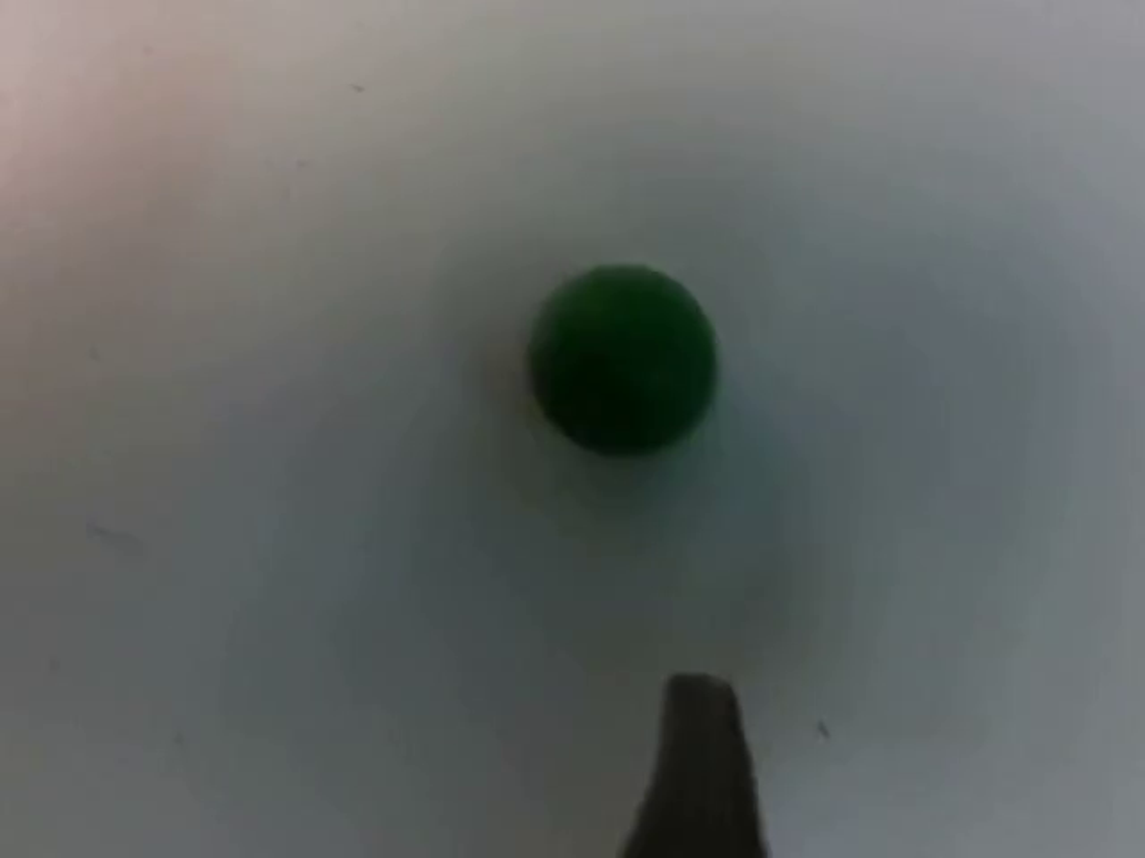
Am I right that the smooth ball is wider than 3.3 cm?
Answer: Yes.
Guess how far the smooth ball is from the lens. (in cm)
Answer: 25.2
